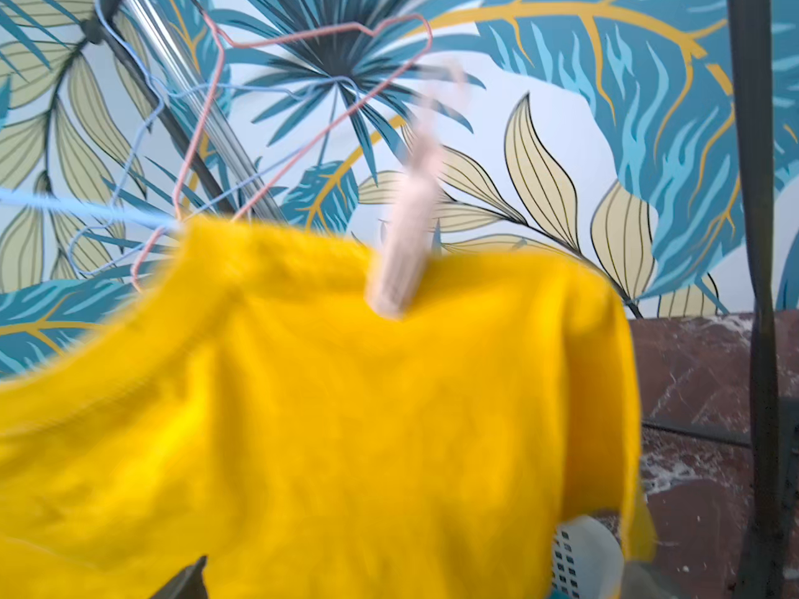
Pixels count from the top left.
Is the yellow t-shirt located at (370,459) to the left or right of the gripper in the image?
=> left
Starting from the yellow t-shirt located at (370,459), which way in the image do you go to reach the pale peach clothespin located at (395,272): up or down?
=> up
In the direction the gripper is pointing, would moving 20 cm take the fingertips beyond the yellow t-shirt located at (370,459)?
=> yes
